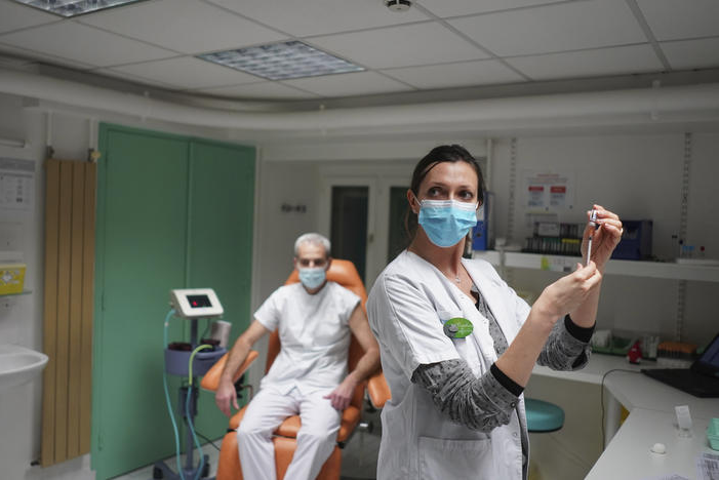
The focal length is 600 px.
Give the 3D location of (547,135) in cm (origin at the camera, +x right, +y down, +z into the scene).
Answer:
(103, -57, 330)

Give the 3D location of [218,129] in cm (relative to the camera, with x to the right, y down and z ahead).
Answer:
(-92, -72, 393)

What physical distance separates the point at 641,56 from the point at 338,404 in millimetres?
2030

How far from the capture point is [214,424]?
405 centimetres

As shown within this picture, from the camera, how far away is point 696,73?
8.74ft

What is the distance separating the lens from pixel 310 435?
8.89ft

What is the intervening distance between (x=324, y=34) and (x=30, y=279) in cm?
196

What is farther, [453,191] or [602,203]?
[602,203]

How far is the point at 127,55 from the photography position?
8.76ft

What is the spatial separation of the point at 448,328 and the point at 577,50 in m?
1.57

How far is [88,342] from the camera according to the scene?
3.26 metres

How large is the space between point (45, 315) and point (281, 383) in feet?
4.10

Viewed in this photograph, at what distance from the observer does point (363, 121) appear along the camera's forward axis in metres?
3.23

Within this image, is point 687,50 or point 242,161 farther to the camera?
point 242,161

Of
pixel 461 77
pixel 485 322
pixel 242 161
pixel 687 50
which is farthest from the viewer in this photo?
pixel 242 161

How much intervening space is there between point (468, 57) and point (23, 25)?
5.74 feet

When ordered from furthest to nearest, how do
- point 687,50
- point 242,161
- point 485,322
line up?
point 242,161, point 687,50, point 485,322

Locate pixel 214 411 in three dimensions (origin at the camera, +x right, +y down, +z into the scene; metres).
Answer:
(-0.97, 1.16, 4.04)

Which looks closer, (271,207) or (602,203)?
(602,203)

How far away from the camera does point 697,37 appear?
7.06ft

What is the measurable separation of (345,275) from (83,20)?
5.78ft

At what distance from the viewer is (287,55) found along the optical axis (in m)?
2.61

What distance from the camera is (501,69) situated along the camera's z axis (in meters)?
2.71
